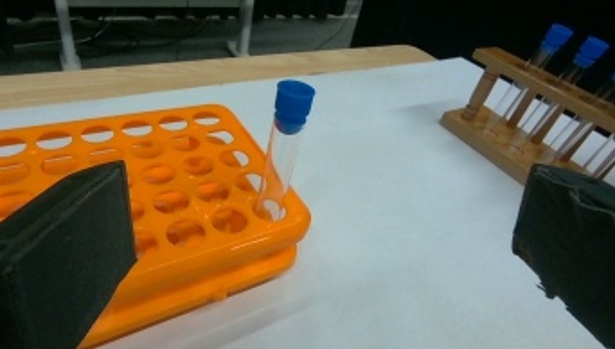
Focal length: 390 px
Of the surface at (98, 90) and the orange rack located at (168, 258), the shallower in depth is the orange rack located at (168, 258).
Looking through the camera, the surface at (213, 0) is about 166.8 cm away.
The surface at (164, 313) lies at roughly 18.2 cm from the camera.
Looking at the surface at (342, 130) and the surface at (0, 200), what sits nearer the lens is the surface at (0, 200).
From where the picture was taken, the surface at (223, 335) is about 19.7 cm away.
